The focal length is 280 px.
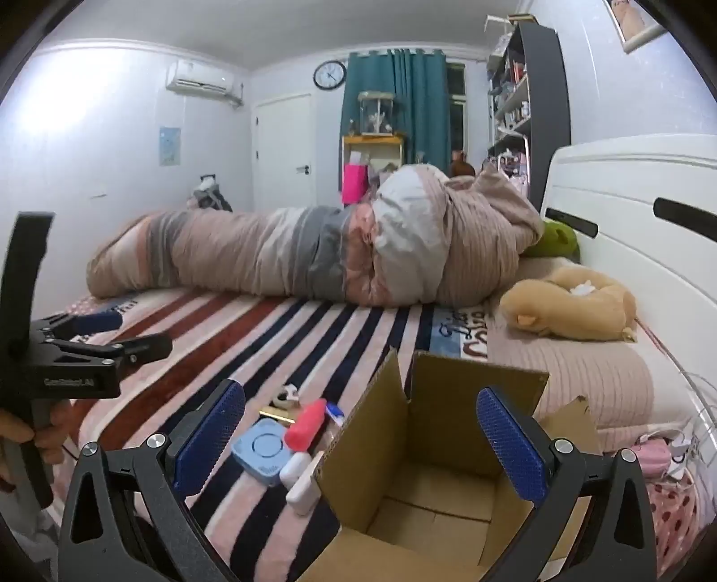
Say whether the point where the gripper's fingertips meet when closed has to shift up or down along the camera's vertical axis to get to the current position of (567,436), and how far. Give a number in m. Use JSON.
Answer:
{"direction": "down", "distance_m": 0.076}

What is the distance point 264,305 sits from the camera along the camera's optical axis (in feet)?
2.40

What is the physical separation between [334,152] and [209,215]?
251.5cm

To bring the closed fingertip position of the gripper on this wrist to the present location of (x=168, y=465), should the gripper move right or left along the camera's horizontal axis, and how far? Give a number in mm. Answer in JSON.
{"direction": "left", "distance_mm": 56}

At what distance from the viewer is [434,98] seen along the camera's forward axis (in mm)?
2179

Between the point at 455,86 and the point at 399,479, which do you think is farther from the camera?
the point at 455,86

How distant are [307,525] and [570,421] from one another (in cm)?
28.5

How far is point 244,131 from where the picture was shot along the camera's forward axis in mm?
2771

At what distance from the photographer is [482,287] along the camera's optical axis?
646 millimetres

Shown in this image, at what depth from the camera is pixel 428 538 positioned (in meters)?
0.21

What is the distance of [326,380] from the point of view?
1.535ft

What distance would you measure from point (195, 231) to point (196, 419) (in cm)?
81.6

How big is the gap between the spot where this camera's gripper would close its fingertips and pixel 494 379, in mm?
157

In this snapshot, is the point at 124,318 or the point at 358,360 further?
the point at 124,318

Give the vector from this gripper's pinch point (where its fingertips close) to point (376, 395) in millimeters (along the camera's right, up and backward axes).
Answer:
(14, -36, -86)

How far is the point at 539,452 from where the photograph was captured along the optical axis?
0.06m

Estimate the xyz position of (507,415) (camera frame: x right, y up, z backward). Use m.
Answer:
(0.054, -0.040, -0.083)

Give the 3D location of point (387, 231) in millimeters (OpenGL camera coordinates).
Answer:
(68, 172, -619)

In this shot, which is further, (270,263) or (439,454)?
(270,263)

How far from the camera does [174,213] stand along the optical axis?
0.73 m

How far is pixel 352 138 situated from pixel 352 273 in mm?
2412

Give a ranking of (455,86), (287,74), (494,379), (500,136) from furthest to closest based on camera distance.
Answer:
(287,74)
(455,86)
(500,136)
(494,379)

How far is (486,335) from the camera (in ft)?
1.92

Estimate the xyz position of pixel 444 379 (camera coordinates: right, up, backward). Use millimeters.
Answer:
(81, -69, -242)

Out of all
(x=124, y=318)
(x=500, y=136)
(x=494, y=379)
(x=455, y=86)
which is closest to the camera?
(x=494, y=379)

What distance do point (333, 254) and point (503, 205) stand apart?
459 millimetres

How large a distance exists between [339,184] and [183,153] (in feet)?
5.89
